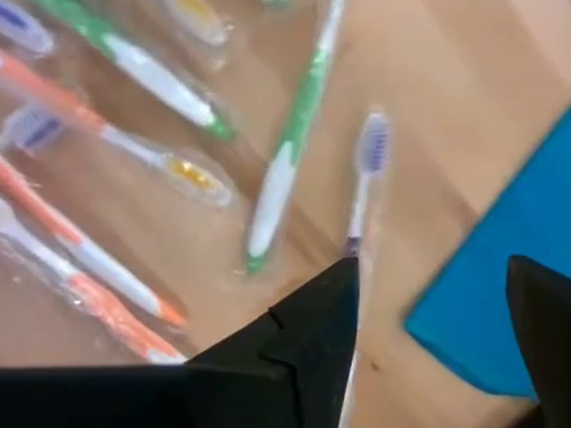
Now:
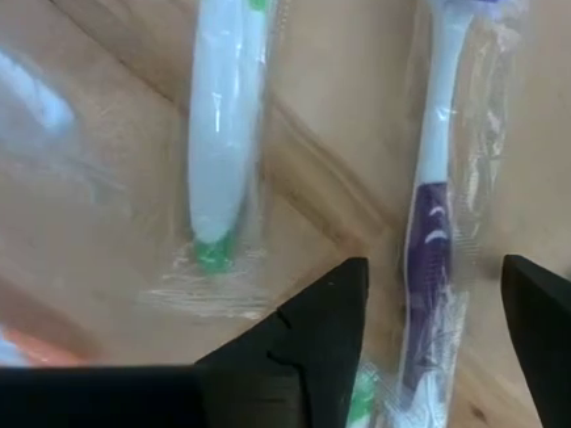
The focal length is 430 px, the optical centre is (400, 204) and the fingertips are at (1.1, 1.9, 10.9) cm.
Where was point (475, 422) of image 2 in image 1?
[372, 371]
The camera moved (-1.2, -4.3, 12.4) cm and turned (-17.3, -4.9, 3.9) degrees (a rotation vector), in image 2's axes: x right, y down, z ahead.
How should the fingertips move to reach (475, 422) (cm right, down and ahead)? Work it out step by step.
Match in image 1: (372, 371)
Lens distortion: small
Corrected for the turn = (372, 371) rotated by (17.3, 4.9, -3.9) degrees = (416, 234)
Parallax in y = 234 - 422 = -188 px
Pixels from centre = 234 - 204 = 30 px
Depth = (focal length · move down - pixels from centre · move ahead) / parallax = (430 · (-4.3) - 30 · 12.4) / (-188) = (-1849 - 372) / (-188) = -2221 / (-188) = 11.8 cm
Right of the camera = (x - centre x) · depth / focal length = (475 - 400) · 11.8 / 430 = 2.1 cm
Down from the camera = (y - centre y) · depth / focal length = (422 - 204) · 11.8 / 430 = 6.0 cm
From the fingertips = (right, down, depth) - fingertips = (2.1, 6.0, 11.8) - (1.1, 1.9, 10.9) = (1.0, 4.1, 0.9) cm
Between the fingers? no
